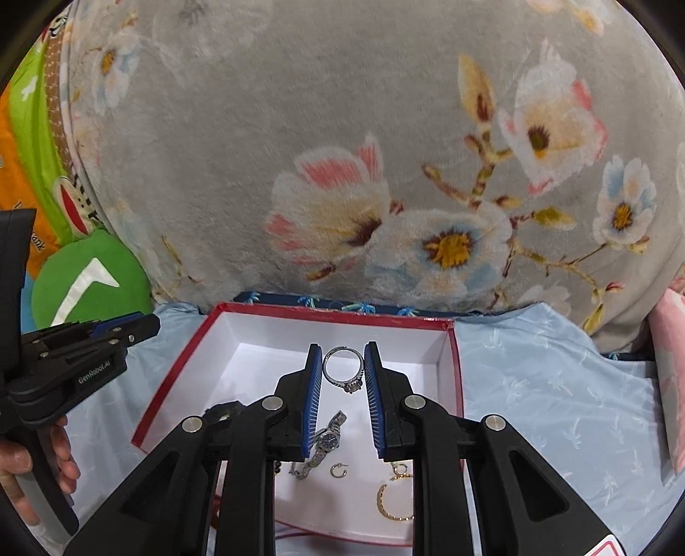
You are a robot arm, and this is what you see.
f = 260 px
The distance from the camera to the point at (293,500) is 8.6 inches.
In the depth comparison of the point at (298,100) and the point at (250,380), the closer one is the point at (298,100).
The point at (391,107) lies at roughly 9.0 inches from the camera.
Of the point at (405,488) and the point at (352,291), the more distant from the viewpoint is the point at (352,291).
